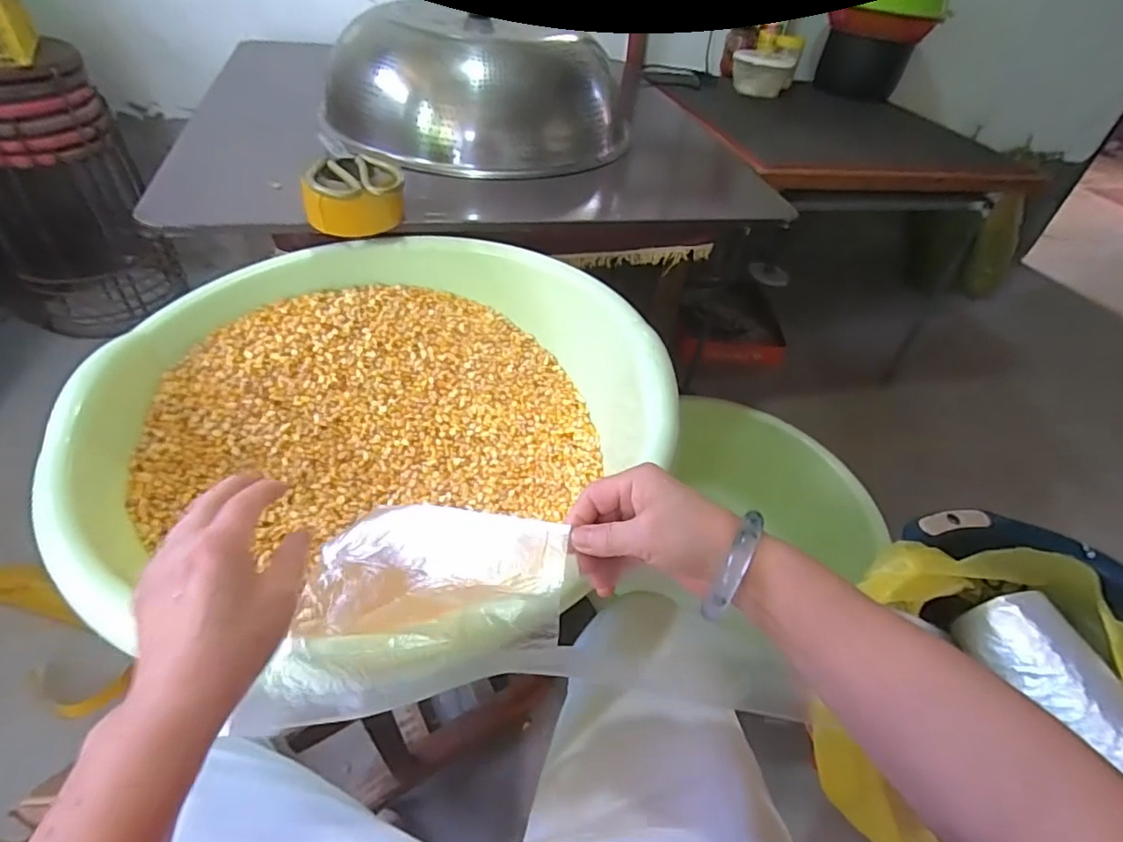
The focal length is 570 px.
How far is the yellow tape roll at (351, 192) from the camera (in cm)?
71.5
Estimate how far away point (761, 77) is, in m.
1.454
